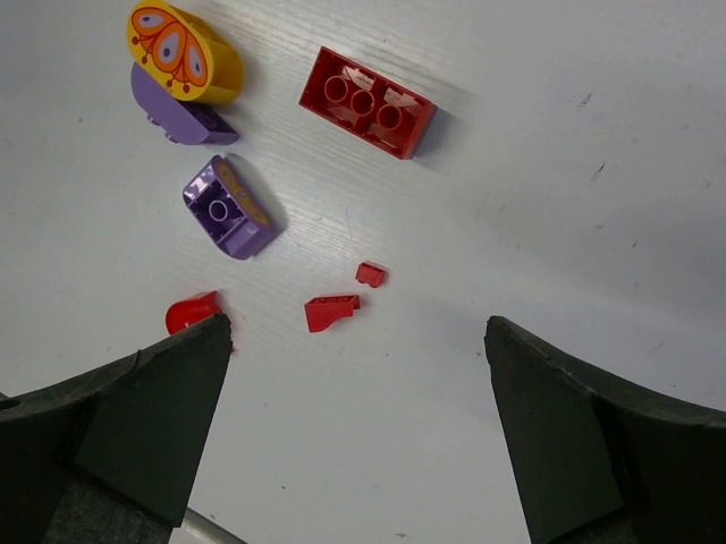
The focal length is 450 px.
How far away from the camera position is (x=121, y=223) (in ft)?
1.076

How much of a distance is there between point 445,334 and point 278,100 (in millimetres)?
176

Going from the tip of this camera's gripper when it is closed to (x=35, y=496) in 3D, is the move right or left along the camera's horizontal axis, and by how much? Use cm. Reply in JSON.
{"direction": "left", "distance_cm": 4.5}

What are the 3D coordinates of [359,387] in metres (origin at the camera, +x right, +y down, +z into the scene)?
(-0.009, 0.080, 0.302)

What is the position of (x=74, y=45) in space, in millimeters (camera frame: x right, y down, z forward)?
(-205, -154, 304)

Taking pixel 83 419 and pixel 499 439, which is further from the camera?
pixel 499 439

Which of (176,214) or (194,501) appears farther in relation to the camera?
(194,501)

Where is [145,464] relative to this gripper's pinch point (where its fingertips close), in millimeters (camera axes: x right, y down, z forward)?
(-44, 24, -53)

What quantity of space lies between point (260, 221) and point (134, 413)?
0.196 meters

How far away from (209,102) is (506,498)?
12.32 inches

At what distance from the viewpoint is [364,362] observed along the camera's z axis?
0.296 metres

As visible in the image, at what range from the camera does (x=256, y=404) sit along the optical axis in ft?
1.088

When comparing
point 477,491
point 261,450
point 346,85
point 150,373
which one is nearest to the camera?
point 150,373

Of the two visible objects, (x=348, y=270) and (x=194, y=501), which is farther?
(x=194, y=501)

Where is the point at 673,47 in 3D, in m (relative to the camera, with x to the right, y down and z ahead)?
(0.142, -0.105, 0.208)

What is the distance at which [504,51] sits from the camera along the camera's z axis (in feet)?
0.752

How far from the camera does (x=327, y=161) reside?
0.889 ft

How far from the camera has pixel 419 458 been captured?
0.992 ft

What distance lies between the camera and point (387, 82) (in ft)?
0.708

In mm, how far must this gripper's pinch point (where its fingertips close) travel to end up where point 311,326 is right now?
141

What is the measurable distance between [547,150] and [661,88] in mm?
58

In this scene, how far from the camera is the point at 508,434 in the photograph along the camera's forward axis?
0.407ft

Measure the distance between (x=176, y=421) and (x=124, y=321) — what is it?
0.282m

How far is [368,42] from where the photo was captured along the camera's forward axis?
0.811 ft

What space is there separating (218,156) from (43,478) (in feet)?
0.798

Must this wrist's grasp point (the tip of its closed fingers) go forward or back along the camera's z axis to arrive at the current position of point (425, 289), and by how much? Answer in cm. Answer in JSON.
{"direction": "forward", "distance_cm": 12.3}

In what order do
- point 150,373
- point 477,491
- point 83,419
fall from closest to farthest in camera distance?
1. point 83,419
2. point 150,373
3. point 477,491
